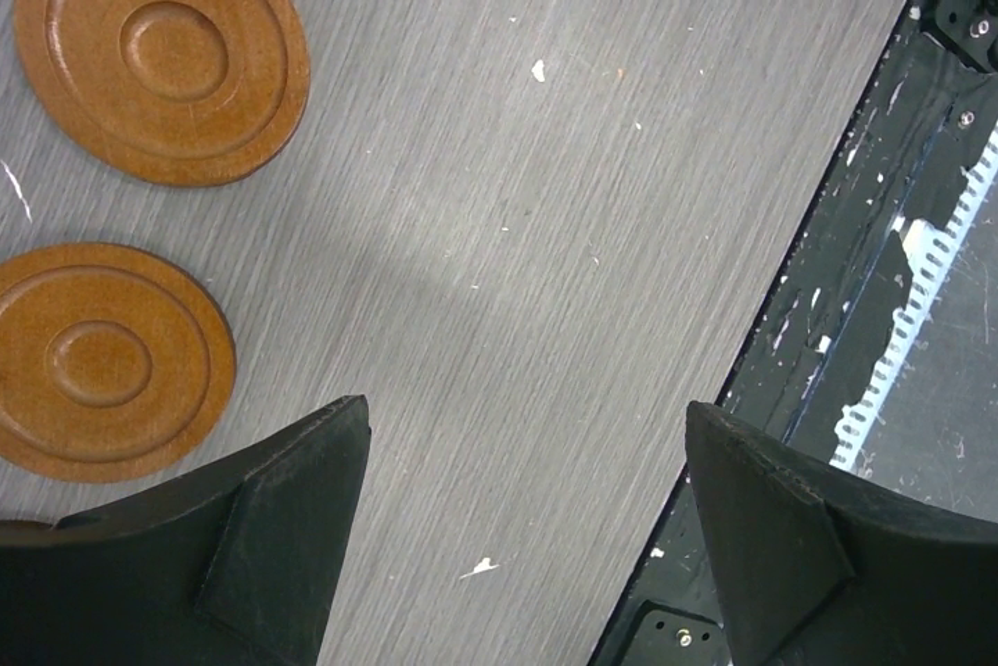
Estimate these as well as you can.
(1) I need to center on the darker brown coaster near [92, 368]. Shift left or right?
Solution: left
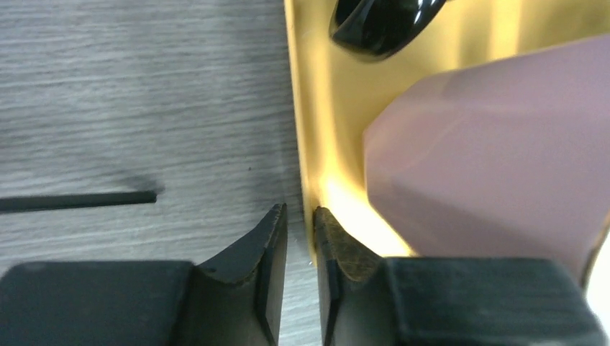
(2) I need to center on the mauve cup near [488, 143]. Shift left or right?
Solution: right
